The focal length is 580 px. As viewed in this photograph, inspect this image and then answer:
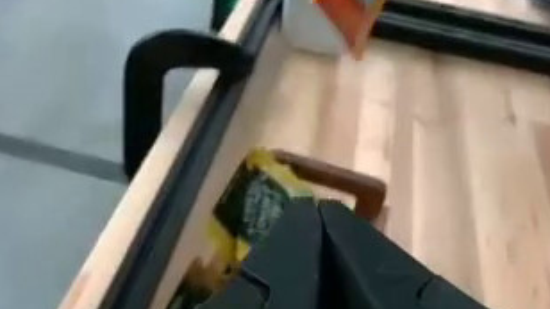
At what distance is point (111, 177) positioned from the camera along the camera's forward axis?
5.208 ft

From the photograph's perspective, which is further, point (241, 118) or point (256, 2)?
point (256, 2)

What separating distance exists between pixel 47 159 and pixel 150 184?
1.344 metres

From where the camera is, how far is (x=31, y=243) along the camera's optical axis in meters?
1.378

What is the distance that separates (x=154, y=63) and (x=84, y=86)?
154.7cm

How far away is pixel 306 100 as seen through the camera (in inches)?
18.87

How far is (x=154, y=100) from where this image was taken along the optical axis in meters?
0.465

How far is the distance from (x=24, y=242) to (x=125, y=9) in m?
1.239

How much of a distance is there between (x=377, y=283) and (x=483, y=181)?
38.5 cm

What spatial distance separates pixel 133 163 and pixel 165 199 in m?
0.168

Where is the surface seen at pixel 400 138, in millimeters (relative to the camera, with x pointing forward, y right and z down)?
(457, 99, -13)

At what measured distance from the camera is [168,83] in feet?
1.554

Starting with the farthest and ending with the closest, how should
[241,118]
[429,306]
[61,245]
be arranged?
[61,245] → [241,118] → [429,306]

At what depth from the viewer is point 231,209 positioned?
27.6cm

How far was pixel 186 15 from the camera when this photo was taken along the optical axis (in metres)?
2.360

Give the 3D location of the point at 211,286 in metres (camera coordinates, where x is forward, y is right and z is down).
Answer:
(0.253, -0.028, 0.057)

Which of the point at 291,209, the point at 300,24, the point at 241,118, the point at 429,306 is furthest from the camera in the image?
the point at 300,24

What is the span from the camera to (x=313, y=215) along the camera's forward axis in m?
0.098

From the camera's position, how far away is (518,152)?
465 millimetres

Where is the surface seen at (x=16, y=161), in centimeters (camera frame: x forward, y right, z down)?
(158.1, -70.8, 1.9)

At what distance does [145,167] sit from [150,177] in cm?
1.5

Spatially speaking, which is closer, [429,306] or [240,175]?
[429,306]

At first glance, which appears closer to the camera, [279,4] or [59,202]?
[279,4]
